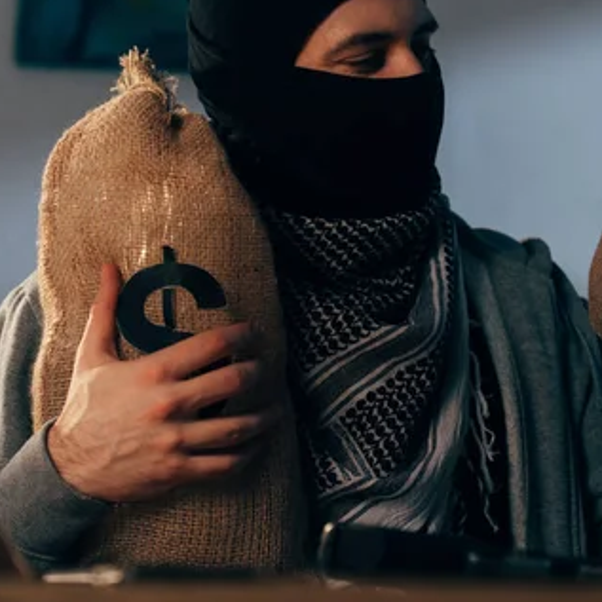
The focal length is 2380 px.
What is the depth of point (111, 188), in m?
1.735
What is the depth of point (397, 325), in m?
1.896
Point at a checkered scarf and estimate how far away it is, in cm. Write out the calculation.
Location: (376, 361)
Edge pixels: (361, 221), (395, 525)
Apparent size = √((395 - 361)² + (525 - 221)²) = 306 px
Real size ≈ 24.1 cm
Distance from the camera = focal length × real size / apparent size = 2380 × 24.1 / 306 = 187.4 cm
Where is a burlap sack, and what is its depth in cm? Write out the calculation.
Location: (150, 230)
Edge pixels: (124, 59), (226, 564)
Apparent size = √((226 - 124)² + (564 - 59)²) = 515 px
Real size ≈ 37.6 cm
Distance from the camera = focal length × real size / apparent size = 2380 × 37.6 / 515 = 173.8 cm
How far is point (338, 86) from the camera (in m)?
1.879
